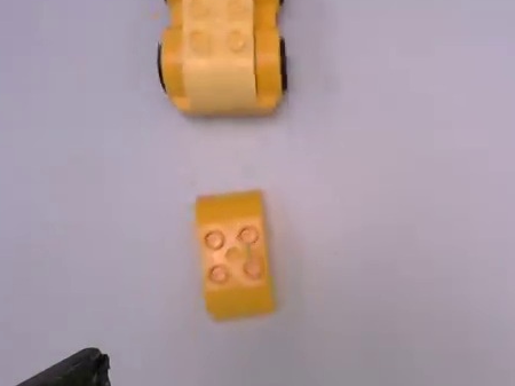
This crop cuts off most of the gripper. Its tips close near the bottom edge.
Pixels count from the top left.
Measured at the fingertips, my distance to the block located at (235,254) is 12 cm.
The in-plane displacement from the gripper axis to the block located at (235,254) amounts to 4 cm to the left and 4 cm down.
